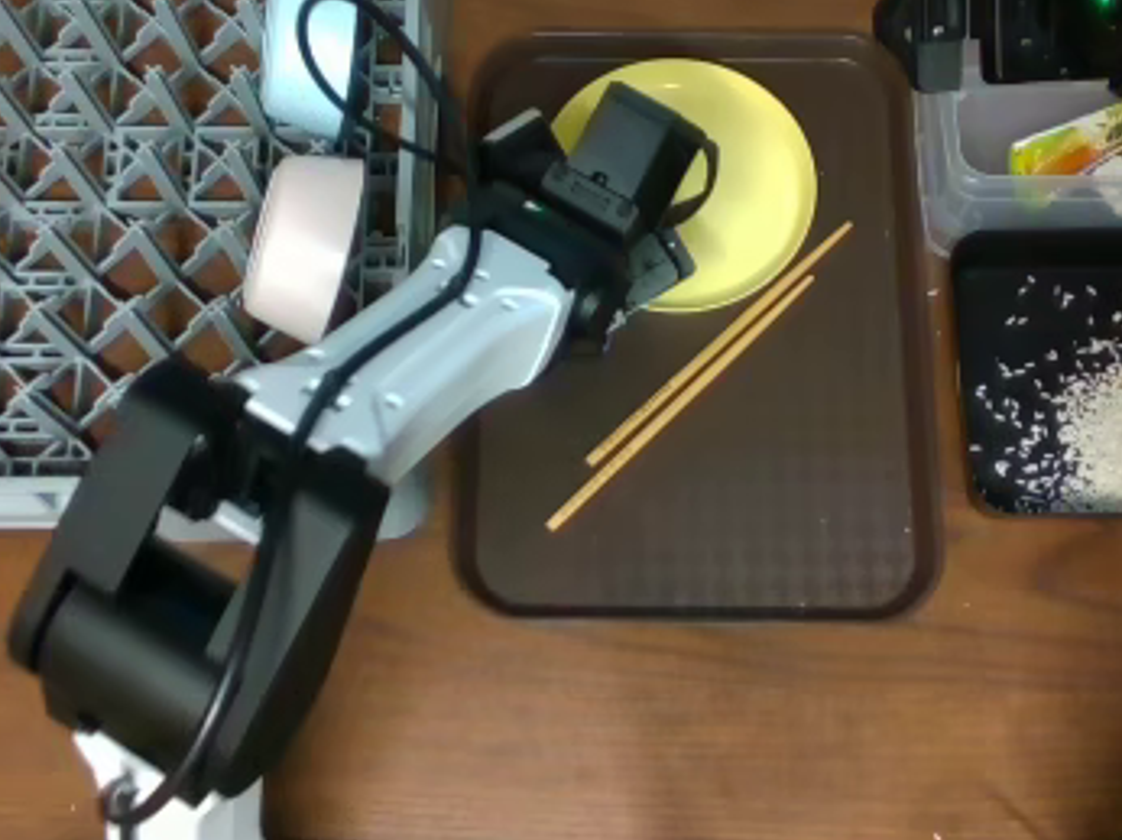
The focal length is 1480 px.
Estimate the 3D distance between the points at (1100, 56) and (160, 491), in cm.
40.1
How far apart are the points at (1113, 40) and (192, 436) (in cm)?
38.0
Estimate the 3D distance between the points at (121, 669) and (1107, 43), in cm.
43.5
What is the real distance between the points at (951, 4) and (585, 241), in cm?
18.5
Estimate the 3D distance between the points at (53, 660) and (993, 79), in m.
0.424
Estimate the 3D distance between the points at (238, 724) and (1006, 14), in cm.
40.3
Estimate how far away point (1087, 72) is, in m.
0.618
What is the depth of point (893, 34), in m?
0.670
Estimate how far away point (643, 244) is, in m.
0.830
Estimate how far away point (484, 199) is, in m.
0.658
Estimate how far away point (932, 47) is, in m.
0.623
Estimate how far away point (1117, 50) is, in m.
0.583
